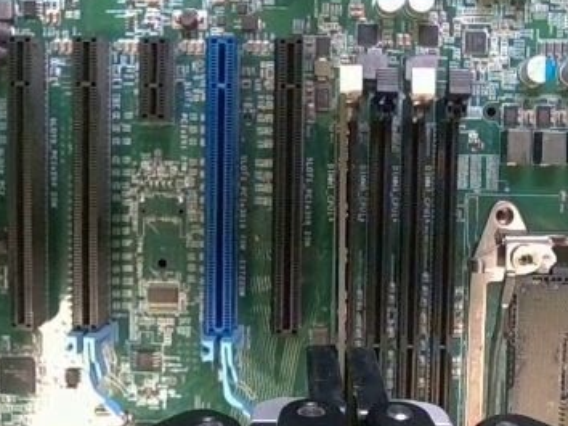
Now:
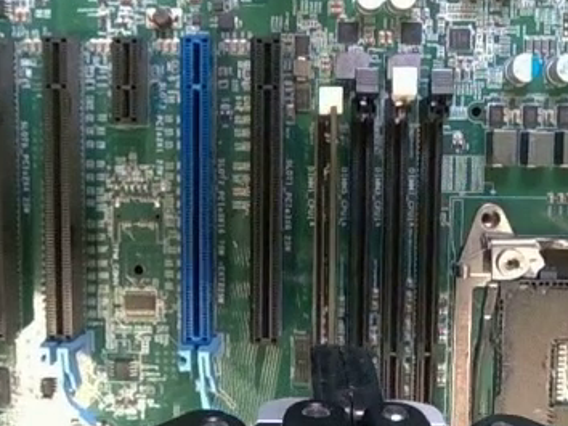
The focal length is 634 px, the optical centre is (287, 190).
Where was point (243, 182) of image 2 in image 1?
[264, 178]
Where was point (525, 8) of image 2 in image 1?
[539, 12]
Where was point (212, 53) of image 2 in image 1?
[236, 54]
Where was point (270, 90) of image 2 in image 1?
[293, 89]
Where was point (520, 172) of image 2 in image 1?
[533, 171]
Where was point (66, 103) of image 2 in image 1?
[95, 101]
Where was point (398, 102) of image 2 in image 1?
[417, 101]
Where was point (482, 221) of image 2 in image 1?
[496, 217]
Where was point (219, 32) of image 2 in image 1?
[242, 34]
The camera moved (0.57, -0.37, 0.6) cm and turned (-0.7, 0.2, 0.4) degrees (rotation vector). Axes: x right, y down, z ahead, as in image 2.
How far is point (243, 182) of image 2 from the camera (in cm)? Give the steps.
Same point in image 1: (264, 178)
Lens distortion: small
Without the rotation = (264, 178) rotated by (0.7, -0.2, -0.4) degrees = (262, 170)
Parallax in x = 262 - 243 = 19 px
Pixels from centre = 262 - 287 = -25 px
Depth = (focal length × move right - pixels from centre × move ahead) / parallax = (634 × 0.57 - (-25) × 0.6) / 19 = (361.38 - (-15)) / 19 = 376.38 / 19 = 19.8 cm
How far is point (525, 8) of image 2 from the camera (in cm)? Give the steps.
Same point in image 1: (539, 12)
Lens distortion: small
Without the rotation = (539, 12) rotated by (0.7, -0.2, -0.4) degrees = (536, 2)
Parallax in x = 536 - 525 = 11 px
Pixels from centre = 536 - 287 = 249 px
Depth = (focal length × move right - pixels from centre × move ahead) / parallax = (634 × 0.57 - 249 × 0.6) / 11 = (361.38 - 149.4) / 11 = 211.98 / 11 = 19.3 cm
